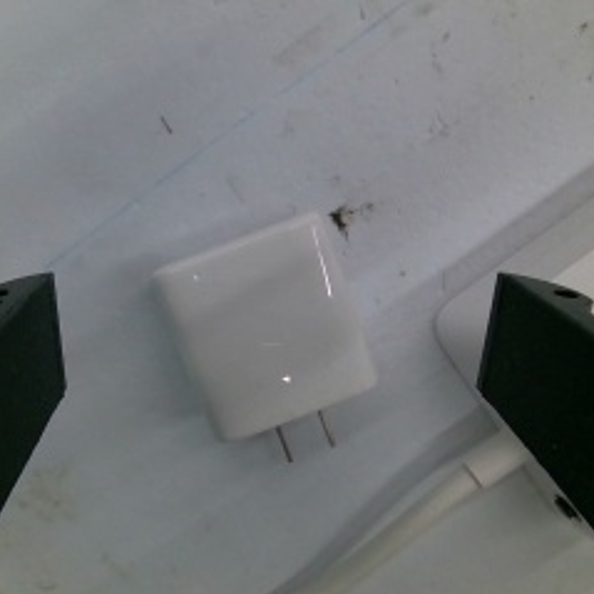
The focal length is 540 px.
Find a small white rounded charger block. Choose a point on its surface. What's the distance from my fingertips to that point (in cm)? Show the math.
Where the fingertips would meet: pixel (272, 329), depth ≈ 11.2 cm
Small white rounded charger block: pixel (254, 297), depth ≈ 13.6 cm
Forward = object depth − fingertip depth = 13.6 − 11.2 = 2.4 cm
Right of the fingertips ≈ -0.2 cm
Down from the fingertips ≈ -0.7 cm
Straight-line distance = √(forward² + right² + down²) = √(2.4² + (-0.2)² + (-0.7)²) = 2.5 cm
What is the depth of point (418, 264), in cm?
16.5
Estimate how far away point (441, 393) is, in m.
0.17
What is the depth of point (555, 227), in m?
0.16
